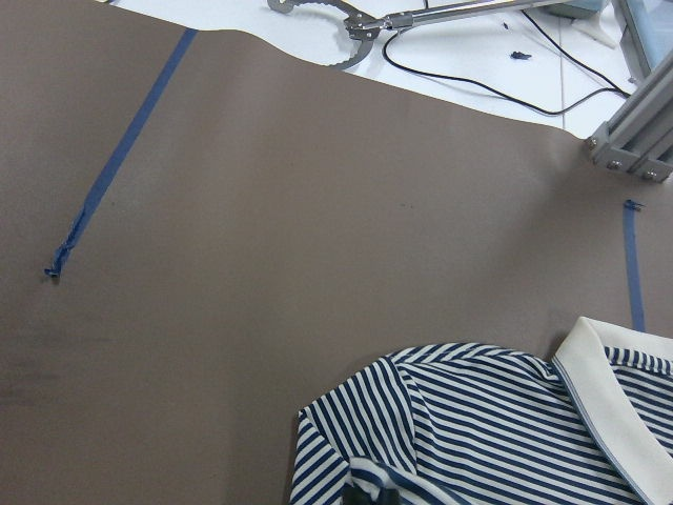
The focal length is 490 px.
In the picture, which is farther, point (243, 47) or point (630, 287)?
point (243, 47)

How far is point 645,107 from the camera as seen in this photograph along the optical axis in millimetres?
372

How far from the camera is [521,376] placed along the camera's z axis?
0.318 metres

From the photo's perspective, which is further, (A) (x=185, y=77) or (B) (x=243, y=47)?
(B) (x=243, y=47)

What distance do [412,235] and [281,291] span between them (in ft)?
0.357

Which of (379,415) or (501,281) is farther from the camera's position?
(501,281)

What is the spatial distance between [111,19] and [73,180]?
0.171 metres

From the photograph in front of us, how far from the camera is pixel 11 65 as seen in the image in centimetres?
37.9

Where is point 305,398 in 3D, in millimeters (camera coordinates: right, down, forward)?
(-19, 86, 295)

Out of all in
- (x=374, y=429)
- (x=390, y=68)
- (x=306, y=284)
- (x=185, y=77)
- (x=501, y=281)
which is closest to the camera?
(x=374, y=429)

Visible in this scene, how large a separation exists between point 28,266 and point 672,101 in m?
0.461

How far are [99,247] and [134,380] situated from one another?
93 mm

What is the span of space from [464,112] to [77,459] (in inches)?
15.27

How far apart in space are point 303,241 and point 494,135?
8.07 inches

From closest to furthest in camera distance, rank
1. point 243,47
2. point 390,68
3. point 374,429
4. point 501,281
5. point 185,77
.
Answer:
1. point 374,429
2. point 501,281
3. point 185,77
4. point 243,47
5. point 390,68

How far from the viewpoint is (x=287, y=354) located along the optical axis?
306 millimetres

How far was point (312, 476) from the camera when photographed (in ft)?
0.889

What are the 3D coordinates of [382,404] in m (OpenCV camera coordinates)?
(0.027, 0.089, 0.292)

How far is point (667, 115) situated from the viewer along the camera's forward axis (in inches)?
14.58

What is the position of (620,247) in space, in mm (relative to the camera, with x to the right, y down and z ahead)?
(228, -6, 392)

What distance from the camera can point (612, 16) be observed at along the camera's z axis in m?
0.734

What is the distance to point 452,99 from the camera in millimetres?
599

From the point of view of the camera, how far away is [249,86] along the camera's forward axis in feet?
1.339
